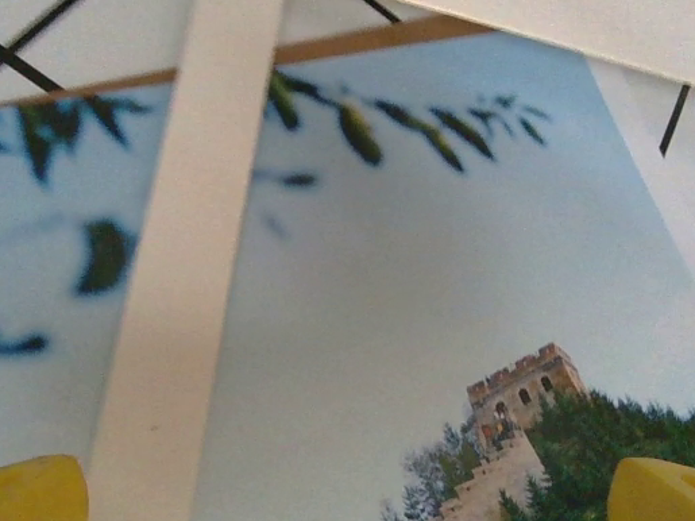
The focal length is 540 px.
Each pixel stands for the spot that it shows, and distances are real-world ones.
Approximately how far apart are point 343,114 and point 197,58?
0.048 m

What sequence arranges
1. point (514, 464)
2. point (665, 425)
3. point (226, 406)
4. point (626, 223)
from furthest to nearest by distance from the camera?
point (626, 223) > point (665, 425) > point (514, 464) > point (226, 406)

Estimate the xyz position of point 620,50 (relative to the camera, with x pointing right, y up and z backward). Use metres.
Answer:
(0.117, 0.090, -0.234)

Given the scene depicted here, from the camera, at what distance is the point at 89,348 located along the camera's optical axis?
132 millimetres

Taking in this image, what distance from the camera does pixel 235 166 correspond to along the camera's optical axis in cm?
16.0

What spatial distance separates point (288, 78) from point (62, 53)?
0.217 ft

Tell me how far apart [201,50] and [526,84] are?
0.121 m

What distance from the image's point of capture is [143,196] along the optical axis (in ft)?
0.486

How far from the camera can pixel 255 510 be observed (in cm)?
13.2

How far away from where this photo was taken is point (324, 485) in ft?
0.456

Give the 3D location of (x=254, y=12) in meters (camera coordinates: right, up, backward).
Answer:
(-0.031, 0.082, -0.180)

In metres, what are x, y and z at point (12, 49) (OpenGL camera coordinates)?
(-0.094, 0.059, -0.150)

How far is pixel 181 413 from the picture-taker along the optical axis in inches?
5.26

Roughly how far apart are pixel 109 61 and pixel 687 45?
0.816ft

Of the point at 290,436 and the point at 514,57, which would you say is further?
the point at 514,57

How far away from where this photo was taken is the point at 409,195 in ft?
0.578

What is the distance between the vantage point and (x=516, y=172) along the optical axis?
0.194m

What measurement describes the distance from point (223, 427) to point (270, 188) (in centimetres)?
7.0

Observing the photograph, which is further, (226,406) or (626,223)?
(626,223)

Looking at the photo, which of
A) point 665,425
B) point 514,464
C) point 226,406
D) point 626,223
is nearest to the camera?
point 226,406

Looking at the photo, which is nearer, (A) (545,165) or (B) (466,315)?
(B) (466,315)

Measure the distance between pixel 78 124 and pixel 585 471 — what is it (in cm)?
18.3

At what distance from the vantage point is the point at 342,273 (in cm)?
16.0
